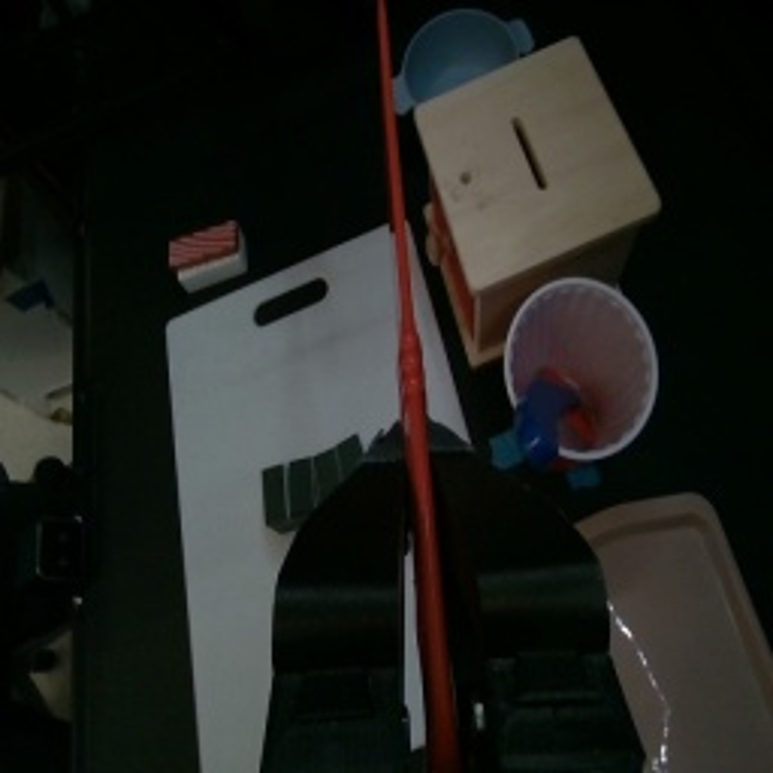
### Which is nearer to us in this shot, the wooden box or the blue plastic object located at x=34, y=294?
wooden box

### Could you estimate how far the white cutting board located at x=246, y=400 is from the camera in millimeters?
477

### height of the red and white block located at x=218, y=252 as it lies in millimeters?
31

